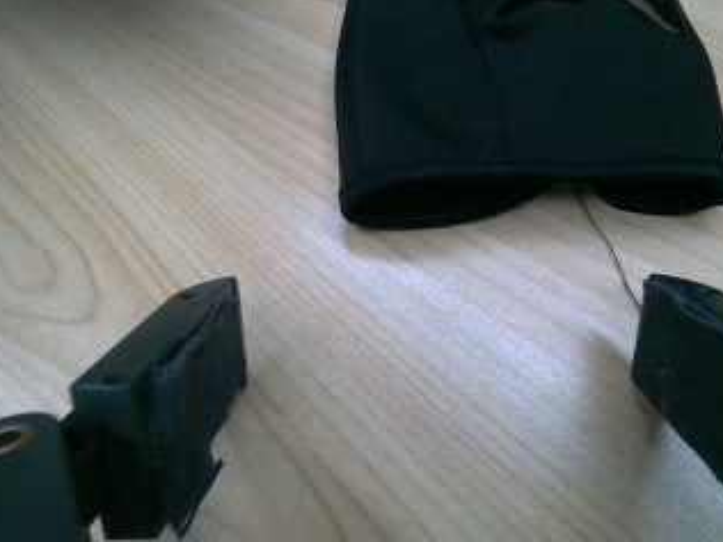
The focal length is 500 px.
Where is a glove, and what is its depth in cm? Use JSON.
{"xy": [511, 92], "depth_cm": 11.9}
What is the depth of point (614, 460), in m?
0.094
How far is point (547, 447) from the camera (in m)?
0.095
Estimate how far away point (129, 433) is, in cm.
5.4
